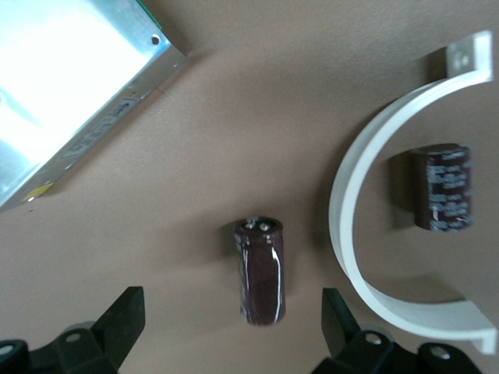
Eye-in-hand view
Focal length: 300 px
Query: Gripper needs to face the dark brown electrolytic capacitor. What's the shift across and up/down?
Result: right by 0.6 in and up by 0.6 in
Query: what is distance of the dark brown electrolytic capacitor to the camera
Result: 6.9 in
